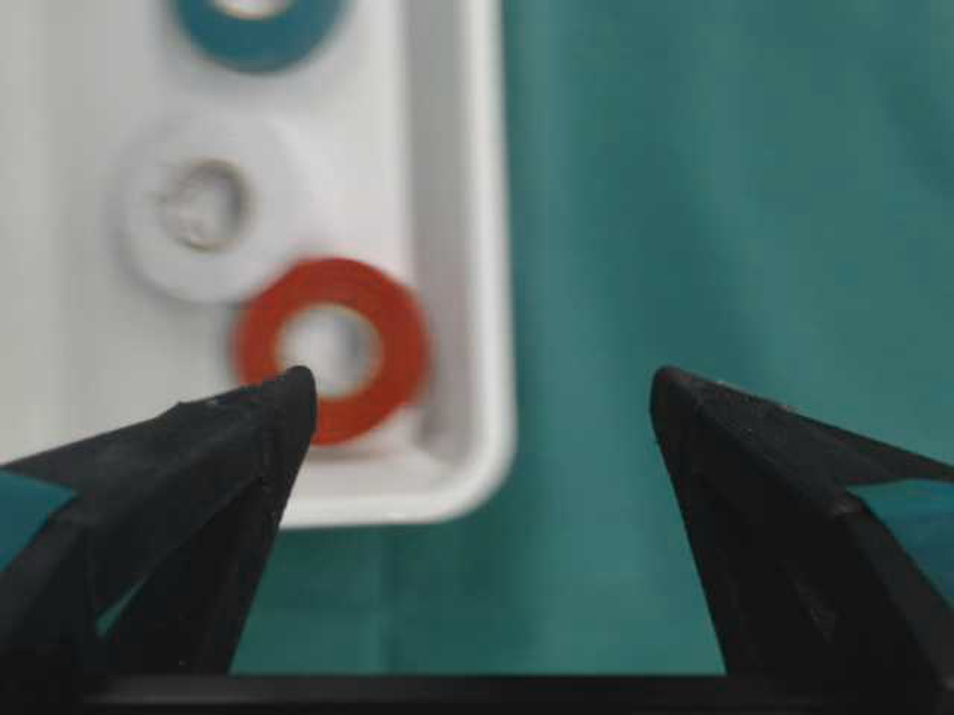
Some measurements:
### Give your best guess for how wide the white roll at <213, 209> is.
3.0 inches

